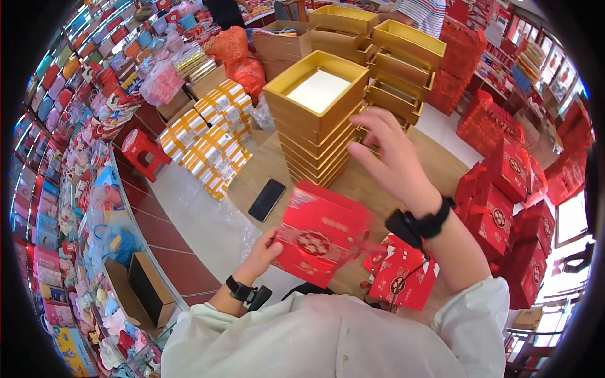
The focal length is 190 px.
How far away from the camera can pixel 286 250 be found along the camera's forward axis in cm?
35.0

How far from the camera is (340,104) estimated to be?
290 millimetres

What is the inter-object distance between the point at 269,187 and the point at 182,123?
1.009m

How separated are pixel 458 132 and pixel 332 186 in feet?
5.867

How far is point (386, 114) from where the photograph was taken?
0.224 meters

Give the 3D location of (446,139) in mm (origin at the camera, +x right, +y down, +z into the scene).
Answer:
(1417, -521, 1514)

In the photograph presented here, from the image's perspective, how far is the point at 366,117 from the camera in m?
0.231

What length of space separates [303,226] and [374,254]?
1.296 ft

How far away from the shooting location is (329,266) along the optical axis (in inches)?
13.58

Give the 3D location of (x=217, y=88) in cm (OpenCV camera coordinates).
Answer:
(-67.9, -80.3, 125.0)

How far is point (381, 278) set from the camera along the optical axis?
560 mm

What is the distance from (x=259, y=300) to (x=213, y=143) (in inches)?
43.83

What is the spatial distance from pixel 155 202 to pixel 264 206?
1.772 m

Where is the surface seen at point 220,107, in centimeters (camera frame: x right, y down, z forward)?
(-61.9, -61.7, 123.6)

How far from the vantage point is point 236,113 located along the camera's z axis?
4.472 feet

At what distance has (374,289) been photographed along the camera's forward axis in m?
0.552

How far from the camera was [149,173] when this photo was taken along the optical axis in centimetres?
170.3

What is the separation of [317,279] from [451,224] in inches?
10.47
